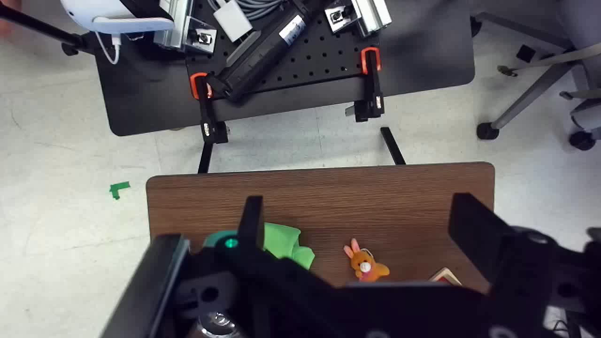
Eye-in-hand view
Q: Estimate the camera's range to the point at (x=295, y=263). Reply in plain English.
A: I'd say 0.10 m.
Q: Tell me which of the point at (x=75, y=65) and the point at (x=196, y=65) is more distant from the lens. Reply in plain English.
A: I think the point at (x=75, y=65).
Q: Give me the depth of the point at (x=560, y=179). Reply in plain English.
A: Maybe 1.39 m.
